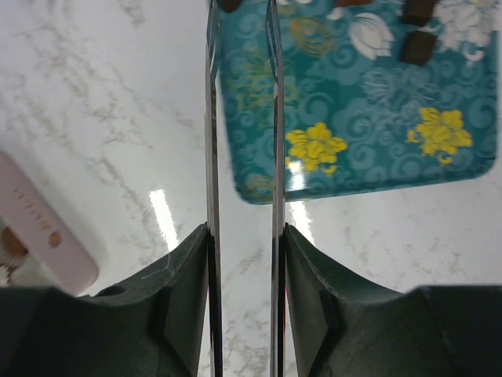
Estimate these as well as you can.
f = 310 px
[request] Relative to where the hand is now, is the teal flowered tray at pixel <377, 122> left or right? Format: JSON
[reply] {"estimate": "right"}
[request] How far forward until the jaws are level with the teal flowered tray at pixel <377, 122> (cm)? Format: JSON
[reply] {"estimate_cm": 17.2}
